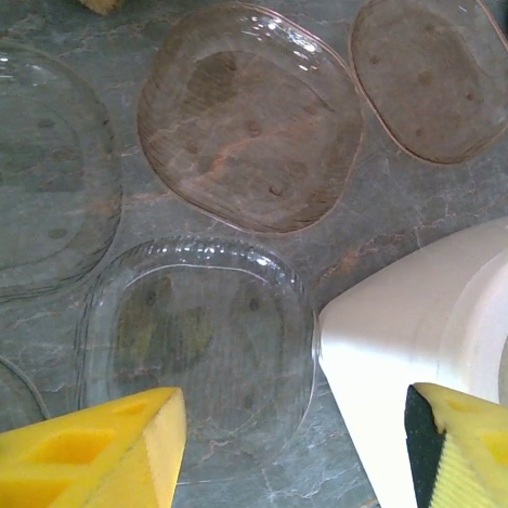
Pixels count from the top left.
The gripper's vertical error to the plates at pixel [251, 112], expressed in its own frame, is 3 cm up.
